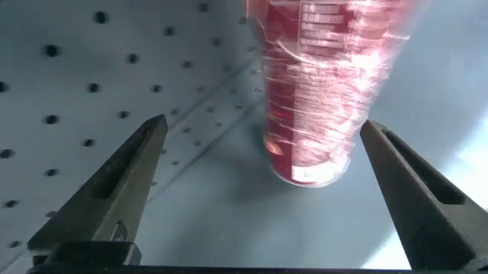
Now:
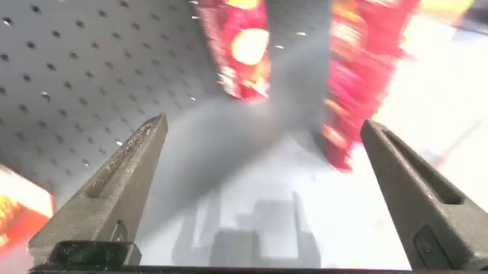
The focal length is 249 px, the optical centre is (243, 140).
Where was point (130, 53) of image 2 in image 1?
[48, 109]
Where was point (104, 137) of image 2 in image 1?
hidden
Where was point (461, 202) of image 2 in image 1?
on the gripper
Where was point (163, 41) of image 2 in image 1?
[126, 63]
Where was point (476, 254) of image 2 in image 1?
on the gripper
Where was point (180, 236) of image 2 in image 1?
out of view
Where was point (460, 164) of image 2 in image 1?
out of view
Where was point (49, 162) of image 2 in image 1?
out of view
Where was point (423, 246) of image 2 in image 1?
on the gripper
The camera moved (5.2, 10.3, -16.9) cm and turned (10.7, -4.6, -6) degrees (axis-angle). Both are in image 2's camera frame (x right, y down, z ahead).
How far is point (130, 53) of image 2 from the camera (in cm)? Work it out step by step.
In image 1: (48, 109)
Lens distortion: small
Without the rotation = (48, 109) rotated by (-10.7, 4.6, 6) degrees = (82, 138)
Disparity in y = 138 - 53 = 85 px
Pixels from centre = 138 - 140 = -2 px
Depth = (focal length * move down - pixels from centre * move ahead) / disparity = (249 * 10.3 - (-2) * (-16.9)) / 85 = (2564.7 - 33.8) / 85 = 2530.9 / 85 = 29.8 cm
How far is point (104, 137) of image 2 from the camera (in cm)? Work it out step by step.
In image 1: hidden, so can't triangulate
Estimated depth: about 33.6 cm
